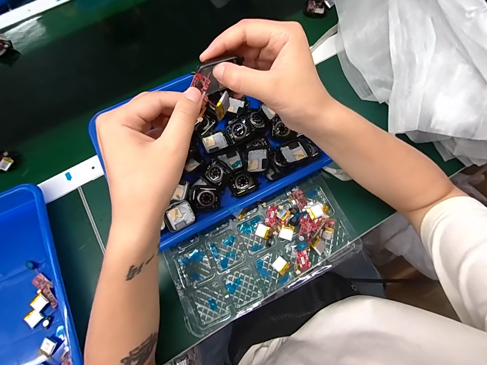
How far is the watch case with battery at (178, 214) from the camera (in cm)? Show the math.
Opposite edges: (165, 223), (192, 209)
True span ~ 4.2 cm
Apparent span = sqrt((192 - 165)**2 + (223 - 209)**2) = 30 px
Focal length ~ 230 px
Distance = focal length * true span / apparent span = 230 * 4.2 / 30 = 32.2 cm
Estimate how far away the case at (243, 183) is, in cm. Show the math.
Opposite edges: (230, 189), (255, 177)
True span ~ 4.2 cm
Apparent span = sqrt((255 - 230)**2 + (189 - 177)**2) = 28 px
Distance = focal length * true span / apparent span = 230 * 4.2 / 28 = 34.5 cm
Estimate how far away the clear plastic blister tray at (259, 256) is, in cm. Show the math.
Opposite edges: (179, 299), (343, 212)
True span ~ 26.7 cm
Apparent span = sqrt((343 - 179)**2 + (299 - 212)**2) = 186 px
Distance = focal length * true span / apparent span = 230 * 26.7 / 186 = 33.0 cm
